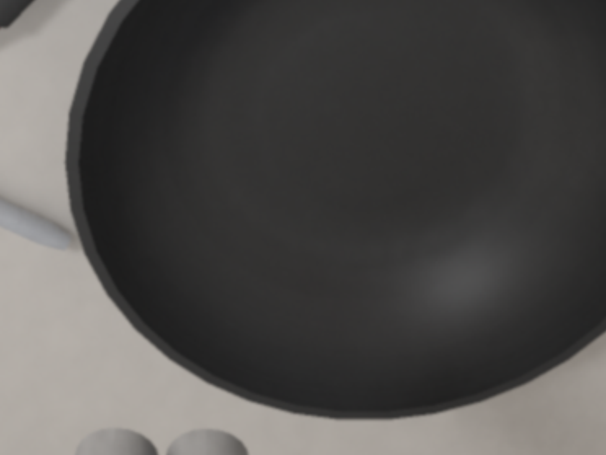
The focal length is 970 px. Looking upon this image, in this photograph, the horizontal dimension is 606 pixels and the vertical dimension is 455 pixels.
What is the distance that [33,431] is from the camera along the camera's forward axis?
0.305m

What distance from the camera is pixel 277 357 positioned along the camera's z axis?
0.257 metres

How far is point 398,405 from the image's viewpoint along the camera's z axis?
0.834 ft

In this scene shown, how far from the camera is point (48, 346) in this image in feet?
0.942

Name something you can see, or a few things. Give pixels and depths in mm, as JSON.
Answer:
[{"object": "bowl", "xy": [386, 137], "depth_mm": 250}]

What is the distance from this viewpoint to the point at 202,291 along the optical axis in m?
0.253

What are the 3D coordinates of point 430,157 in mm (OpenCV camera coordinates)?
(33, -18, 253)

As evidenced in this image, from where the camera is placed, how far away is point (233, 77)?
238mm

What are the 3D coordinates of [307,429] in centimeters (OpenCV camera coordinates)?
(0.1, 6.4, 30.9)

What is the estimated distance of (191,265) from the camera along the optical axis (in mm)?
251

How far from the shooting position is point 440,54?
0.238 metres
